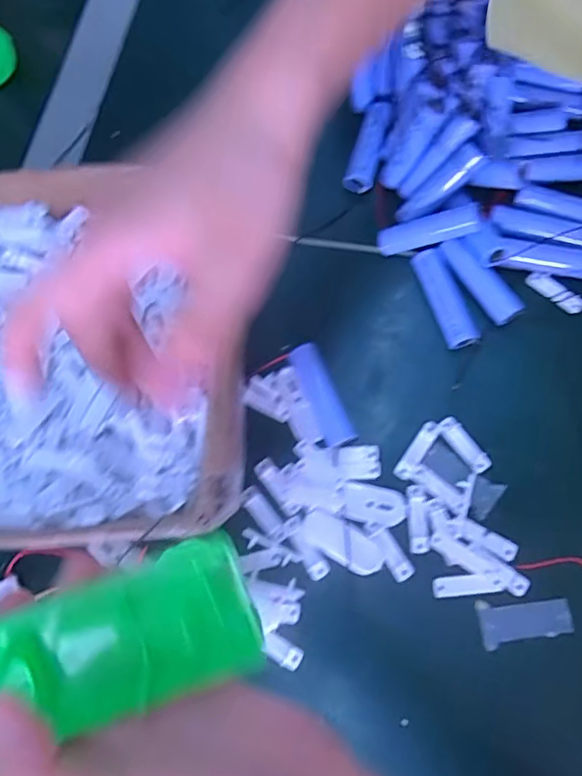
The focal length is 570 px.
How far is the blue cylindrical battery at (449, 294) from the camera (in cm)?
36.7
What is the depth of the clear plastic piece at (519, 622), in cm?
31.2
